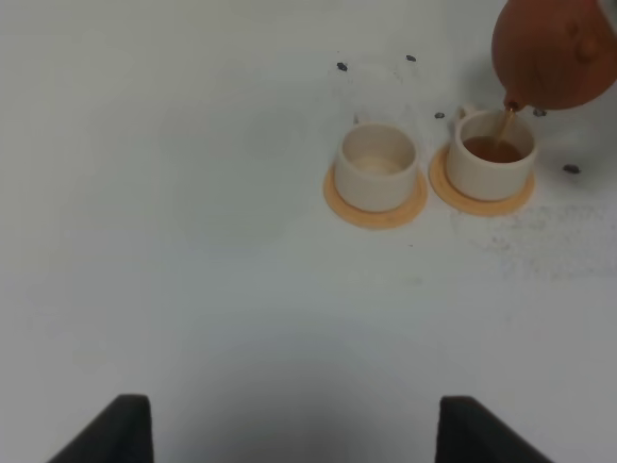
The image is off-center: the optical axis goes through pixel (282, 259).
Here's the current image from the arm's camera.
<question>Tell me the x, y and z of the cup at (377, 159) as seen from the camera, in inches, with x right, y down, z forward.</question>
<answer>2.7, -2.8, 18.2</answer>
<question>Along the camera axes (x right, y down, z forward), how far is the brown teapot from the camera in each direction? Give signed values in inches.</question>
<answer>5.9, -4.6, 14.0</answer>
